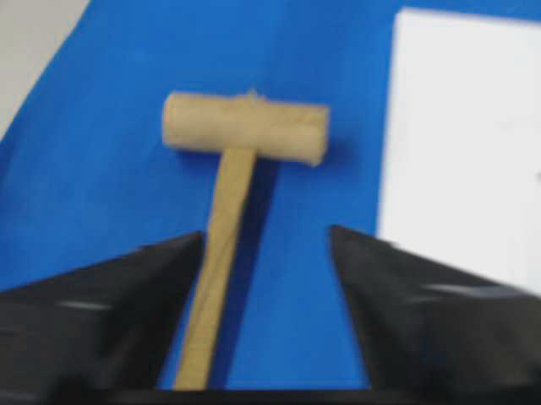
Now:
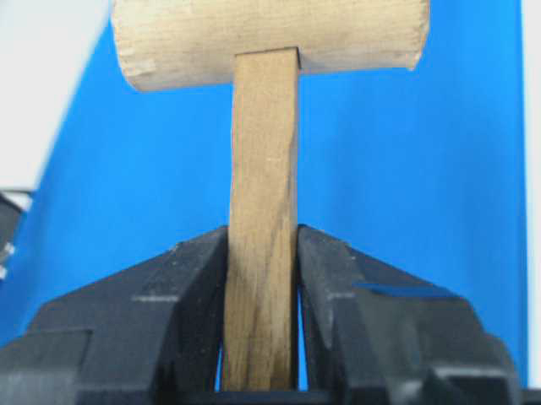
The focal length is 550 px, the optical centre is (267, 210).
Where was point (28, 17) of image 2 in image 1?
[8, 0]
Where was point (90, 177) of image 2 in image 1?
[52, 122]
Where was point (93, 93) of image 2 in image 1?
[60, 60]
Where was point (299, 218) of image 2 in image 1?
hidden
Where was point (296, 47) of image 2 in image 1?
moved
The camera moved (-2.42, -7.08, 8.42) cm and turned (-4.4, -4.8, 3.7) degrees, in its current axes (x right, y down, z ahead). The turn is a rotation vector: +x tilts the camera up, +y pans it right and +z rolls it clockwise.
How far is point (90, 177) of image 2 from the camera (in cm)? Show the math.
In image 1: (52, 122)
Lens distortion: small
Corrected for the turn = (52, 122) rotated by (4.4, 4.8, -3.7) degrees = (94, 94)
Shift in y = 94 - 177 = -83 px
Pixels from centre = 94 - 210 = -116 px
Depth = (focal length * move down - pixels from centre * move ahead) / shift = (550 * (-7.08) - (-116) * 8.42) / (-83) = (-3894 - (-976.72)) / (-83) = -2917.28 / (-83) = 35.1 cm
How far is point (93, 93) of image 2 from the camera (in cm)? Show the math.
In image 1: (60, 60)
Lens distortion: small
Corrected for the turn = (60, 60) rotated by (4.4, 4.8, -3.7) degrees = (97, 31)
Shift in y = 31 - 93 = -62 px
Pixels from centre = 31 - 210 = -179 px
Depth = (focal length * move down - pixels from centre * move ahead) / shift = (550 * (-7.08) - (-179) * 8.42) / (-62) = (-3894 - (-1507.18)) / (-62) = -2386.82 / (-62) = 38.5 cm
